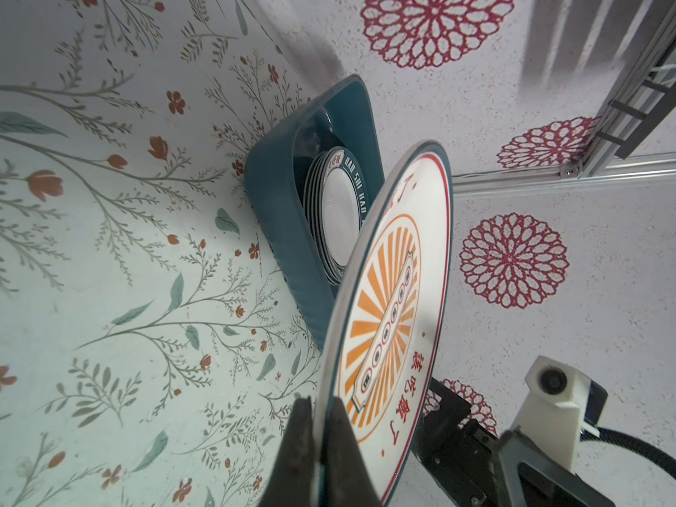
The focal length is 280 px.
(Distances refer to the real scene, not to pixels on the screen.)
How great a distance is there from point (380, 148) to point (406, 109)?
5.13 inches

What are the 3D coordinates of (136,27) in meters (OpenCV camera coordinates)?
(-0.142, -0.149, 0.188)

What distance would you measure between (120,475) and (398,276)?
0.223 meters

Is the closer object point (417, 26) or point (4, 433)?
point (4, 433)

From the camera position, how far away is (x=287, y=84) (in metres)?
0.350

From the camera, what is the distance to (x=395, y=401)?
18.8 cm

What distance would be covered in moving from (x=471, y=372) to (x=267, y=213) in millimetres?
639

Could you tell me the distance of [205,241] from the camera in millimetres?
242

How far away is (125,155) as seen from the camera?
182 millimetres

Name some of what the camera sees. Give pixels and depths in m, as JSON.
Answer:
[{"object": "orange sunburst", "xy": [392, 308], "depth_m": 0.157}, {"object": "dark teal plastic bin", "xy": [277, 210], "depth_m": 0.260}]

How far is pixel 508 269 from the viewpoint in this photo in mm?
696

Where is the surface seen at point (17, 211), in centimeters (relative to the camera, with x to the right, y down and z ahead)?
(-16.8, -2.1, 13.5)

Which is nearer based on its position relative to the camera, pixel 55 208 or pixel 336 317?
pixel 336 317

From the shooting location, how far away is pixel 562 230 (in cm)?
66.6

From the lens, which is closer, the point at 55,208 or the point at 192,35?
the point at 55,208

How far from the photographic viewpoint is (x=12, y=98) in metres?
0.133

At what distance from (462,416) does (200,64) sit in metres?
0.376

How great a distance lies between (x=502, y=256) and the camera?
707mm
